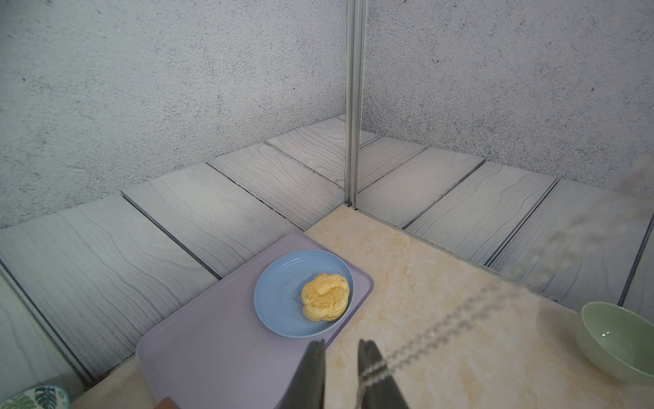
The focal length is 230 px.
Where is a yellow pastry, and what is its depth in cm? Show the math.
Position in the image: (325, 293)
Opposite edges: (301, 297), (348, 296)
Size in the image = sqrt((348 - 301)^2 + (297 - 296)^2) = 47 px
Actual size: about 8.5 cm
Distance = focal length * actual size / size in the image = 230 * 8.5 / 47 = 41.6 cm
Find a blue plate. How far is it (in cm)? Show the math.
Position in the image: (296, 267)
Opposite edges: (295, 251), (312, 336)
Size in the image = sqrt((312 - 295)^2 + (336 - 251)^2) = 87 px
Actual size: about 17.6 cm
Distance = focal length * actual size / size in the image = 230 * 17.6 / 87 = 46.5 cm
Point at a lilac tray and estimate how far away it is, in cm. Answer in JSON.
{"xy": [214, 361], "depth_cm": 36.9}
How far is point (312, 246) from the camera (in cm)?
56.3
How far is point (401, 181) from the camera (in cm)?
70.5
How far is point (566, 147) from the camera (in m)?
0.628
